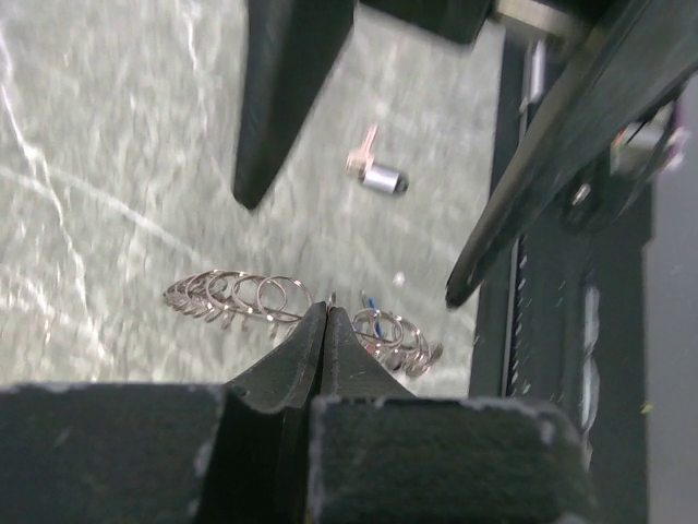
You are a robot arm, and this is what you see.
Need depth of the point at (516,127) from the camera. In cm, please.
Approximately 42.6 cm
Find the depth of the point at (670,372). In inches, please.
Approximately 14.6 in
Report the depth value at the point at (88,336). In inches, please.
Approximately 14.2 in
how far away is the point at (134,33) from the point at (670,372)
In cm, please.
Approximately 60.3 cm
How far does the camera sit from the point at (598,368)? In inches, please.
Approximately 14.5 in
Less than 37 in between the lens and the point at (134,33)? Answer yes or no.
Yes
